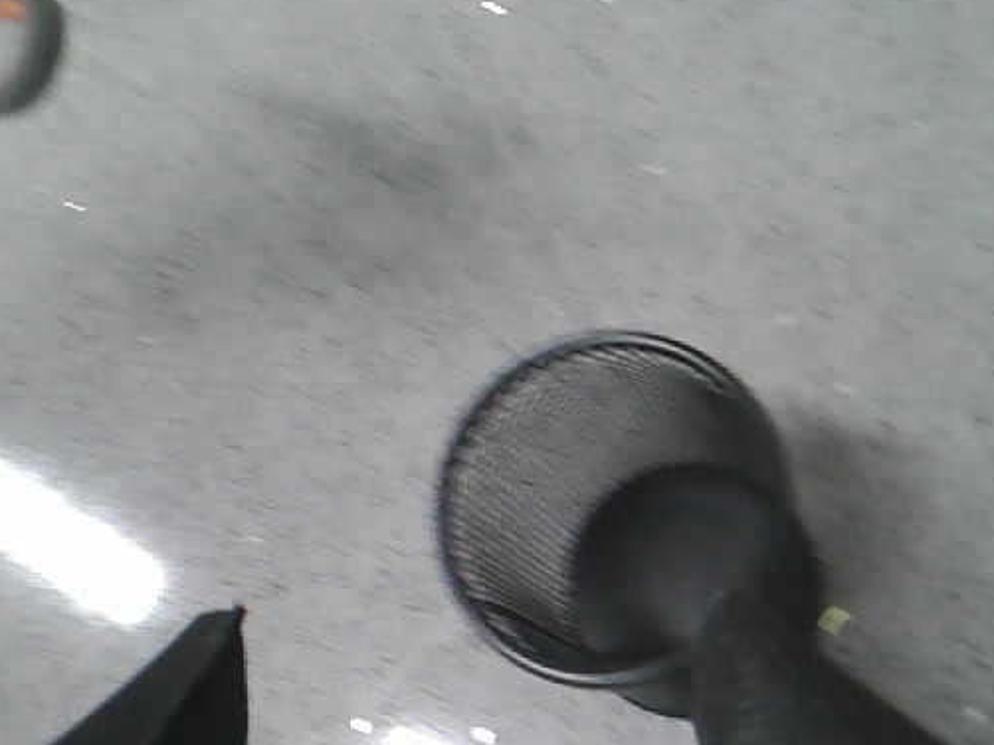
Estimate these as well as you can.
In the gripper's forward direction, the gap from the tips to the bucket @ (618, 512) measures 19.3cm.
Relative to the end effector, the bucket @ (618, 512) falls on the right.
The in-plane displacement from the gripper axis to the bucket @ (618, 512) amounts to 5.0cm to the right and 7.5cm down.
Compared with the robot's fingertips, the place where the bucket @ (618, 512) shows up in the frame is higher.
